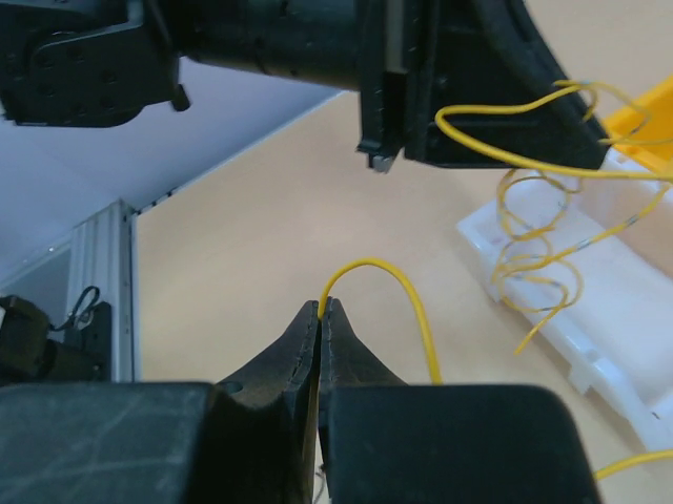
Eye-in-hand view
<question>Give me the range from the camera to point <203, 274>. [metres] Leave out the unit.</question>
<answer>0.499</answer>
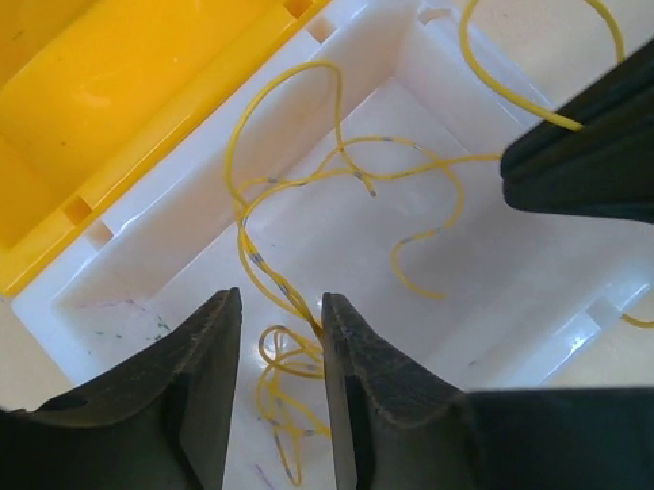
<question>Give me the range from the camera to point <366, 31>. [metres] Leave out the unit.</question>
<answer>0.166</answer>
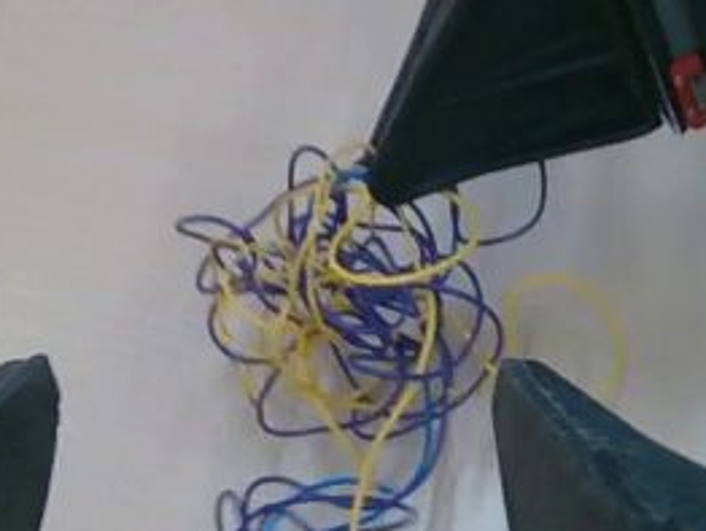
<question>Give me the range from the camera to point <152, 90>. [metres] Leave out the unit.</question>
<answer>0.432</answer>
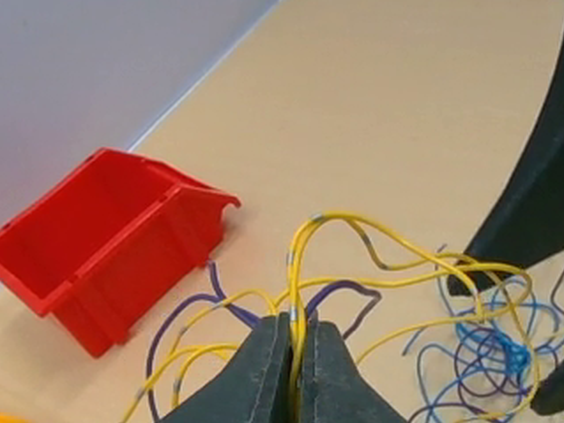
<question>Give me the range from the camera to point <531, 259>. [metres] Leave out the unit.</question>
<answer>0.264</answer>
